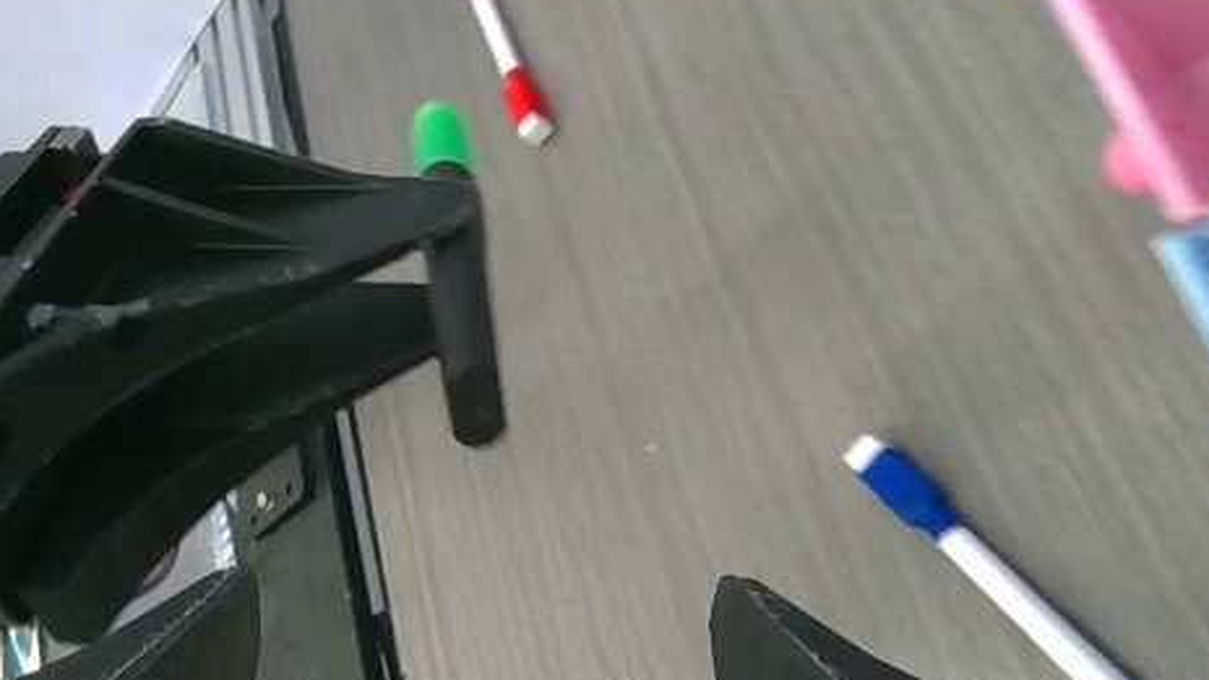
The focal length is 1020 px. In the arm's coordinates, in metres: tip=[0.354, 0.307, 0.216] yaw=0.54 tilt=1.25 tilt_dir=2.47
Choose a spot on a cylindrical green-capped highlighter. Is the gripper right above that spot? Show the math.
Cylindrical green-capped highlighter: at (441, 149)
Spot straight below the gripper: (1003, 642)
Offset right in the image ≈ -0.064 m
Offset up in the image ≈ 0.115 m
Image right, in the arm's axes = (cos(yaw), sin(yaw)) = (cos(0.54), sin(0.54)) = (0.858, 0.514)
Image up, in the arm's axes = (-sin(yaw), cos(yaw)) = (-0.514, 0.858)
Move = offset right × image right + offset up × image up = -0.064 × (0.858, 0.514) + 0.115 × (-0.514, 0.858) = (-0.114, 0.066) m
Target = tip + move = (0.354, 0.307) + (-0.114, 0.066) = (0.240, 0.373) m
Distance to move = √((-0.114)² + 0.066²) = 0.132 m
Lined up (within 0.02 m)? 0.132 ≥ 0.02, so no
